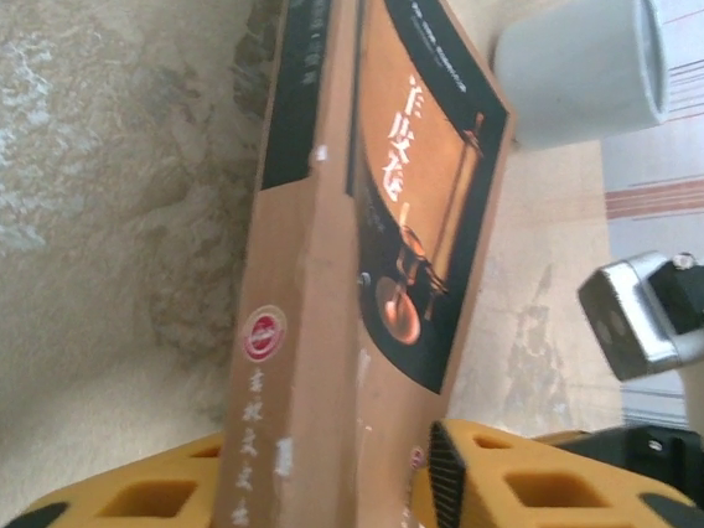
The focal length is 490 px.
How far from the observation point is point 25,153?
0.10 m

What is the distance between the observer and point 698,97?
438 millimetres

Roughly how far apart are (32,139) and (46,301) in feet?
0.11

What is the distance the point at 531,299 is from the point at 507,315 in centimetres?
3.4

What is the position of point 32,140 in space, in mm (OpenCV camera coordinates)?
(-68, -26, 102)

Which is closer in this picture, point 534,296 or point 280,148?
point 280,148

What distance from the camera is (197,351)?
0.13 meters

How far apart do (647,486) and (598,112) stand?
229 mm

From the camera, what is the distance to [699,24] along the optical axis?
17.01 inches

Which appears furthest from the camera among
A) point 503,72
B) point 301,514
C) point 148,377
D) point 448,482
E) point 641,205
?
point 641,205

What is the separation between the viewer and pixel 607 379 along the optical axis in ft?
1.36

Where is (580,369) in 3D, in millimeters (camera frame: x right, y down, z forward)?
(169, 78, 360)

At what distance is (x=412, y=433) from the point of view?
0.12m

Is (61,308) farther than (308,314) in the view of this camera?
Yes

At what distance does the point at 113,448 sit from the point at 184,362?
0.082ft

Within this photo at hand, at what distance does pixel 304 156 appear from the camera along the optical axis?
72mm

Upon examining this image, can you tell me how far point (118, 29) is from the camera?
4.60 inches

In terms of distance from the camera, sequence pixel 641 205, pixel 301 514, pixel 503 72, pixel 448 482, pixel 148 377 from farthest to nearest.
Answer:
pixel 641 205 → pixel 503 72 → pixel 148 377 → pixel 448 482 → pixel 301 514

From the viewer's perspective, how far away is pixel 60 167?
0.10 metres

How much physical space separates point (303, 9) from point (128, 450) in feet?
0.34

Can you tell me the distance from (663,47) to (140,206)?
0.953 ft

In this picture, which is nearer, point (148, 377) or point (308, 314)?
point (308, 314)

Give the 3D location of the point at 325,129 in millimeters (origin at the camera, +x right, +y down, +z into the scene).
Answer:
(-4, -20, 72)
